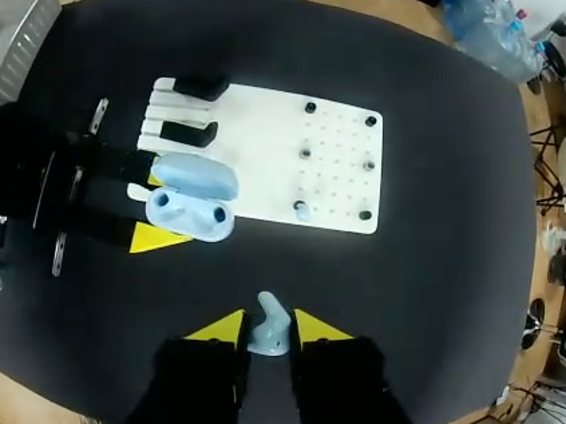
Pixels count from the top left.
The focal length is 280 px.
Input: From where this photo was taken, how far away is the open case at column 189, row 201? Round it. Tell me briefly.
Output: It's about 15 centimeters away.
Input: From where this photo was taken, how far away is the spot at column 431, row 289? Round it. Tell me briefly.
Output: It's about 34 centimeters away.
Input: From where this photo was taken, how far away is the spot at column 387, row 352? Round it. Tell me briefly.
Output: It's about 32 centimeters away.
